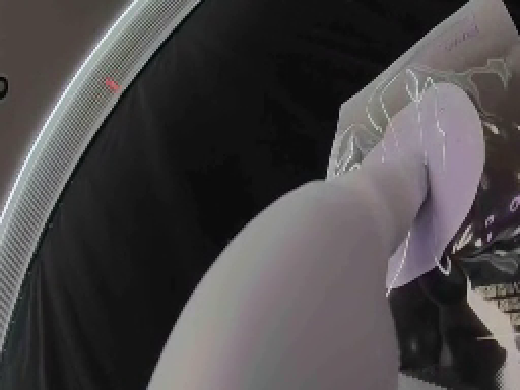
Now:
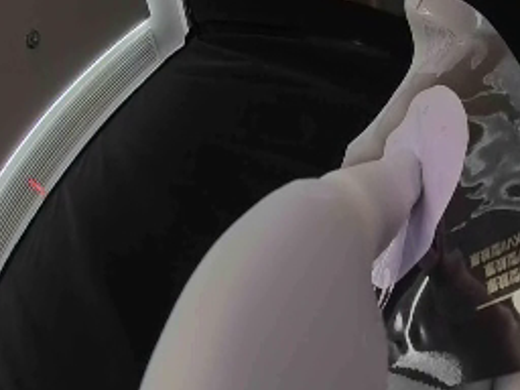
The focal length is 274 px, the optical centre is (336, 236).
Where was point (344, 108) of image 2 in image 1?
[423, 14]
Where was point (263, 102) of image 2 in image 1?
[339, 3]
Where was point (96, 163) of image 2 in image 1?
[170, 62]
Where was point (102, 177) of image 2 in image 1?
[176, 74]
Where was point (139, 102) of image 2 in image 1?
[212, 5]
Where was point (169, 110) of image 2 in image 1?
[243, 11]
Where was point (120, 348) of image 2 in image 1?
[189, 226]
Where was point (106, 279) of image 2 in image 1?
[179, 165]
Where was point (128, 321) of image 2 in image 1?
[198, 202]
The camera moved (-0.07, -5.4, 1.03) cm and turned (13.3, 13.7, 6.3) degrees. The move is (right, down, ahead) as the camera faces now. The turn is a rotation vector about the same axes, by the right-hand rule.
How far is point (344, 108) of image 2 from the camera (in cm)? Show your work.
In image 1: (423, 14)
Lens distortion: too large to triangulate
Estimated depth ≈ 98.8 cm
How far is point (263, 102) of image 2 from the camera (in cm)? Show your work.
In image 1: (339, 3)
Lens distortion: too large to triangulate
Estimated depth ≈ 102.9 cm
